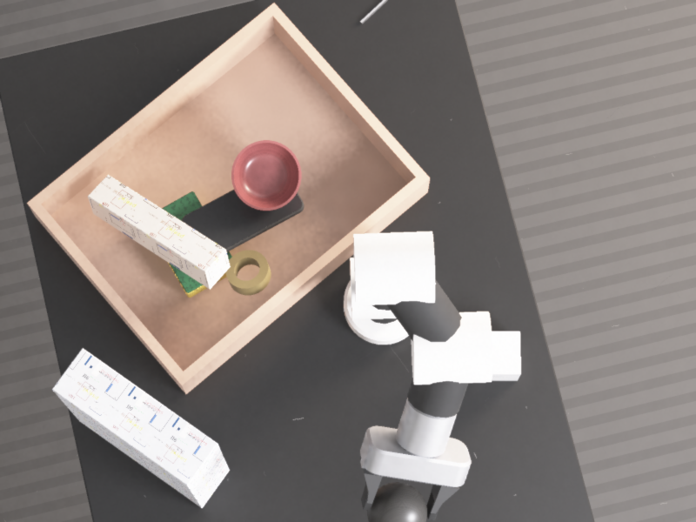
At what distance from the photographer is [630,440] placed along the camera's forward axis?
3.667 metres

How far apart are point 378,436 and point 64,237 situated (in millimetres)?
544

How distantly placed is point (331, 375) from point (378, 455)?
0.394 metres

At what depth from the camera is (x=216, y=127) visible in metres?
2.804

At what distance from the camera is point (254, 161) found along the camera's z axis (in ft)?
8.953

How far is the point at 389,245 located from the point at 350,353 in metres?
0.507

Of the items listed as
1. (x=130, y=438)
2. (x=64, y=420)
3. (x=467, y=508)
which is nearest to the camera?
(x=130, y=438)

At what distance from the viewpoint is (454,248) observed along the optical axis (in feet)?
9.107

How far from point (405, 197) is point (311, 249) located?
0.147 m

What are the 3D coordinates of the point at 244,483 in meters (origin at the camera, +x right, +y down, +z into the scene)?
(-0.128, 0.276, 2.714)

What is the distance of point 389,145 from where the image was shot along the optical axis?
2725mm

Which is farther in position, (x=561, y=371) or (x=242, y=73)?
(x=561, y=371)

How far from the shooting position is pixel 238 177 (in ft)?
8.921

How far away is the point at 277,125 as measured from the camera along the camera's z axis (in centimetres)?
280.5

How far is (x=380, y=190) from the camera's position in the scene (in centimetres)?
278.8

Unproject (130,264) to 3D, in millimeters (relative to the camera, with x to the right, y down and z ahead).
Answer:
(-274, 4, 2767)

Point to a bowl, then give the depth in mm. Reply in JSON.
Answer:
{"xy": [266, 175], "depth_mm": 2731}

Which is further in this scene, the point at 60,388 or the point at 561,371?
the point at 561,371
